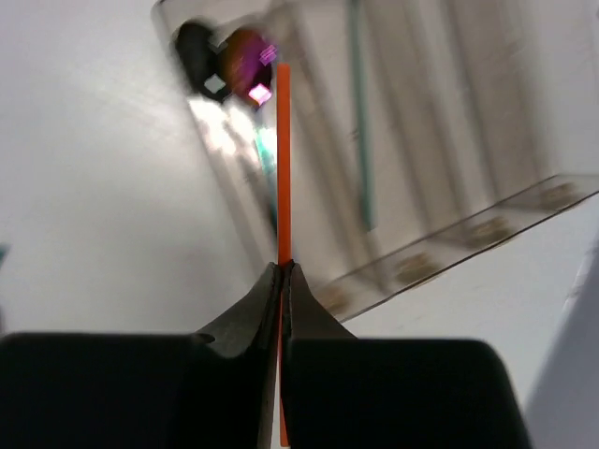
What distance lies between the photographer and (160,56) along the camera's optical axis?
25.9 cm

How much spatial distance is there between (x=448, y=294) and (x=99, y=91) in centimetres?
34.0

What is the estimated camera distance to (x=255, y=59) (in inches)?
9.88

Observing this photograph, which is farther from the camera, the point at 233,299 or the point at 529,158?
the point at 529,158

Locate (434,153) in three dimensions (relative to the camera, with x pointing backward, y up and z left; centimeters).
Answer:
(-32.5, 6.8, -12.0)

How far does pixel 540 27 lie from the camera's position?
32.8cm

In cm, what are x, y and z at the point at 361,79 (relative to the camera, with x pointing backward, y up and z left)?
(-29.8, 12.3, -5.0)

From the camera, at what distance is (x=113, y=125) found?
257 millimetres

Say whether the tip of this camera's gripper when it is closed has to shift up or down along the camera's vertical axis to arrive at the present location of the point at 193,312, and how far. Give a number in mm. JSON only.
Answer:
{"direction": "down", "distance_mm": 49}

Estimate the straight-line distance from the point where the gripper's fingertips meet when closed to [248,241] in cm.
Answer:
14.9

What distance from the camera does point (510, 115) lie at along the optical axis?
0.337 m

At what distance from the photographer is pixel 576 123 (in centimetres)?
36.1

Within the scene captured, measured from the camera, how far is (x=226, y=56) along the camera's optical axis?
250 millimetres

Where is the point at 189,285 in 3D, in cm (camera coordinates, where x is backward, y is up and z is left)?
(-28.7, -4.4, 8.6)

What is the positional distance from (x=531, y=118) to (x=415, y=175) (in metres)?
0.134

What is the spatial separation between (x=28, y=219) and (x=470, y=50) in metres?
0.373

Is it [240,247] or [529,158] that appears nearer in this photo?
[240,247]

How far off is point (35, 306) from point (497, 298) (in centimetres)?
40.7

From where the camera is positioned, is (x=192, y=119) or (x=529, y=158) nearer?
(x=192, y=119)

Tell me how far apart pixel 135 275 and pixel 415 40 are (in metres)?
0.295

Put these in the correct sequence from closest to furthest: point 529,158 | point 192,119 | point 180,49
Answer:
point 180,49 < point 192,119 < point 529,158

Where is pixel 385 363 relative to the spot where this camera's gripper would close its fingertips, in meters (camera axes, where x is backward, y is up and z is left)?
(0.117, 0.005, -0.014)

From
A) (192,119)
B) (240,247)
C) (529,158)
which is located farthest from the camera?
(529,158)

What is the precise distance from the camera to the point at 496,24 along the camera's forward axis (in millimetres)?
323

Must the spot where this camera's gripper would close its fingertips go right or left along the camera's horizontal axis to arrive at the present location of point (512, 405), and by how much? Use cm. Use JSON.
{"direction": "right", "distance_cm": 2.4}

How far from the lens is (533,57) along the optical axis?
1.101ft

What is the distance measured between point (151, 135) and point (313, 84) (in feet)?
0.423
